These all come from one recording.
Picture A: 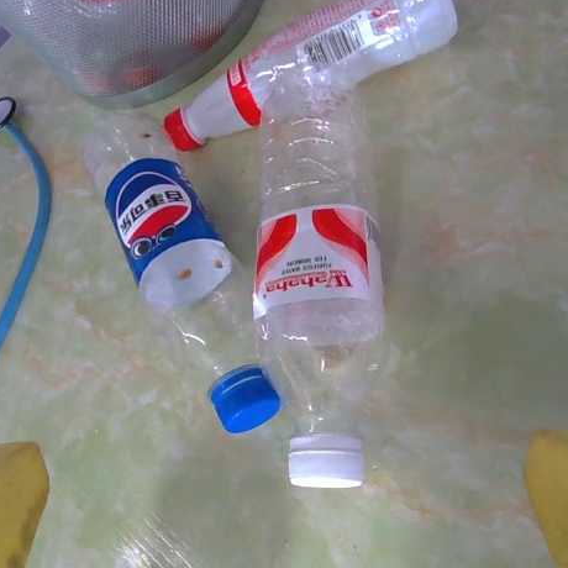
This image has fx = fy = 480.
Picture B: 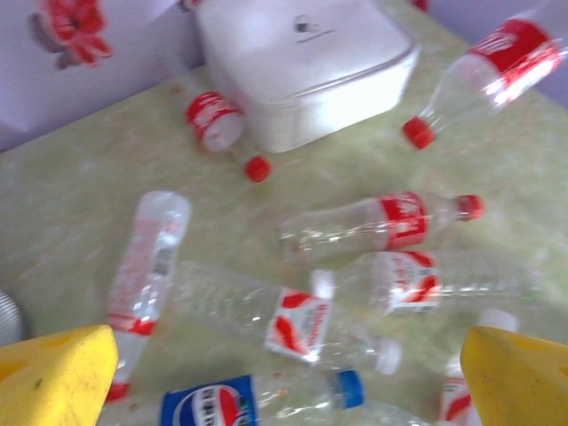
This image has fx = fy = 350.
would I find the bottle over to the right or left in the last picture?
right
